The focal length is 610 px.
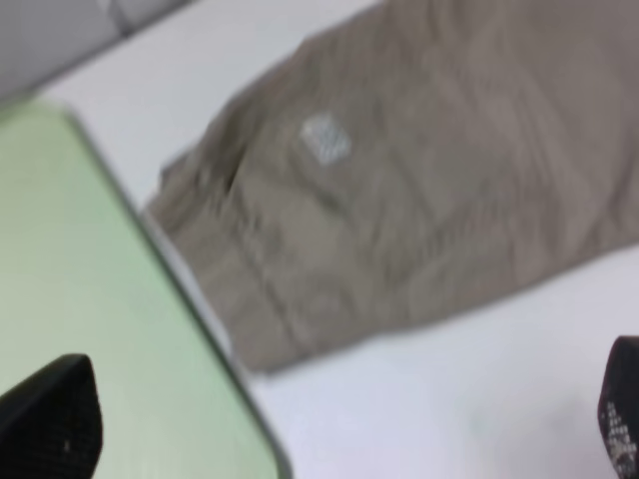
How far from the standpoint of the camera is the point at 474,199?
0.393 meters

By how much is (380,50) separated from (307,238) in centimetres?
15.9

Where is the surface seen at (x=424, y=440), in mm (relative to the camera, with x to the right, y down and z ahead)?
(64, 124, 369)

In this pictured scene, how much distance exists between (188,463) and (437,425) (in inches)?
6.12

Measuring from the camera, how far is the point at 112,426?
393mm

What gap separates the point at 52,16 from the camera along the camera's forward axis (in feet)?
1.610

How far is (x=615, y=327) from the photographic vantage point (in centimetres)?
37.8

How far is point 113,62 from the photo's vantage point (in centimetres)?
49.7

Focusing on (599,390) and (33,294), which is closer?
(599,390)

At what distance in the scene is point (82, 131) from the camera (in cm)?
47.6

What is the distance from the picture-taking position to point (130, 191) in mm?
452

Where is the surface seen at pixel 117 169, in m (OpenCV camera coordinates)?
(-0.151, -0.050, 0.460)

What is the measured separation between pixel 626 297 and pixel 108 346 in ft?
1.105

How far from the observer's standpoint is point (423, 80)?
43.9 cm

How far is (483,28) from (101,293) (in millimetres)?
333

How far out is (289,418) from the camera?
1.257 ft

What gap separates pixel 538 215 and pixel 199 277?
0.223 m

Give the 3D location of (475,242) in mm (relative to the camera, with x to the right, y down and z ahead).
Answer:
(99, 5, 384)

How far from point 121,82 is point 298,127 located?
163mm
